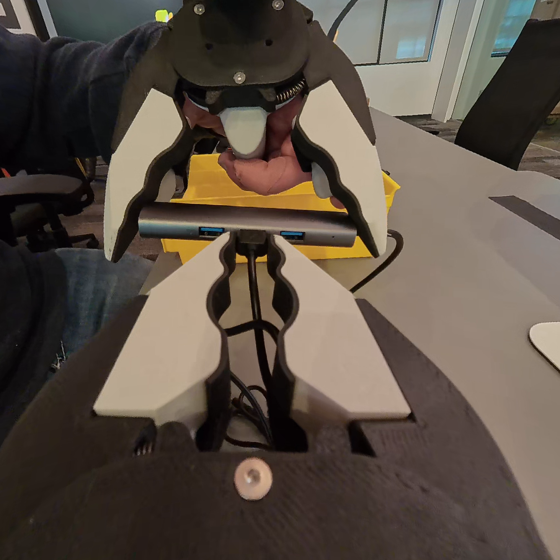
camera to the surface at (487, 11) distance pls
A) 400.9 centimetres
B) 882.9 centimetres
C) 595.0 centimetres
A
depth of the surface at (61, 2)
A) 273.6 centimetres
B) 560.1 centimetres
A
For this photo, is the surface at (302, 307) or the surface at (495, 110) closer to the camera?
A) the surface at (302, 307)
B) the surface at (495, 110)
A
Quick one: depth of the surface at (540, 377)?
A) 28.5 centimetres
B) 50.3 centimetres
A
